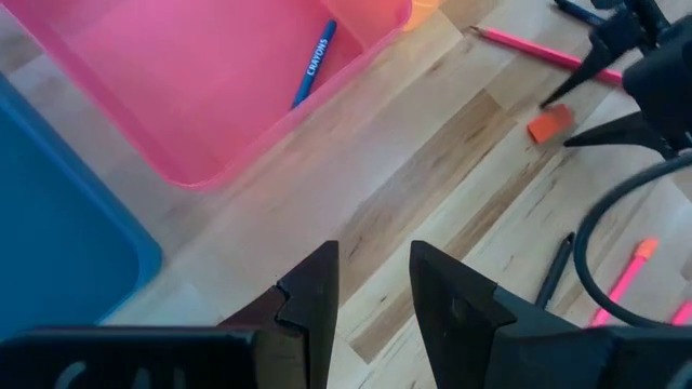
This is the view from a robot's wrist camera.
Prompt: What is the Euclidean distance from the gripper fingertips to the blue crayon located at (x=311, y=67)?
A) 19.4 inches B) 4.8 inches C) 7.7 inches D) 12.2 inches
Response: C)

